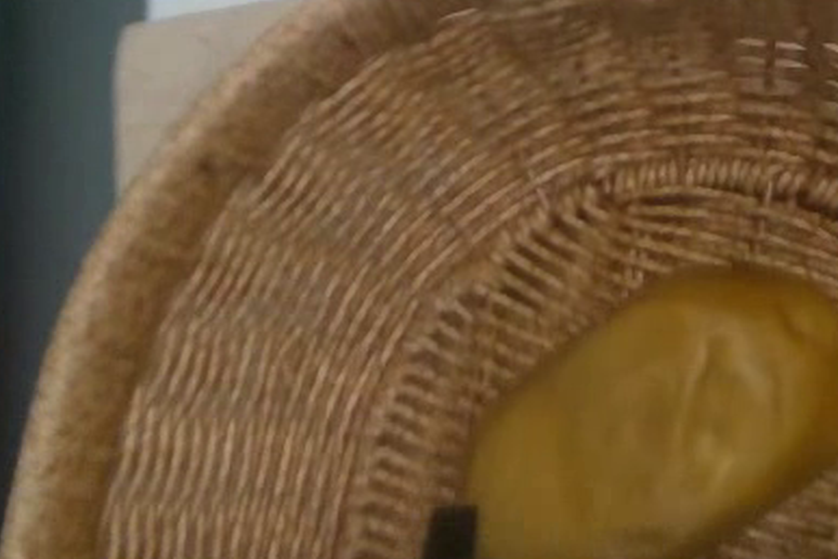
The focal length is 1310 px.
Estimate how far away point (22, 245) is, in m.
0.553
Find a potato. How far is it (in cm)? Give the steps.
Pixel: (665, 432)
Edges: (589, 332), (733, 538)
Apparent span = sqrt((733 - 589)^2 + (538 - 332)^2) = 251 px
True span ≈ 4.9 cm
Distance from the camera = focal length * true span / apparent span = 1310 * 4.9 / 251 = 25.6 cm
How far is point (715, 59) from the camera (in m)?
0.300
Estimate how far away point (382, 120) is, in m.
0.304
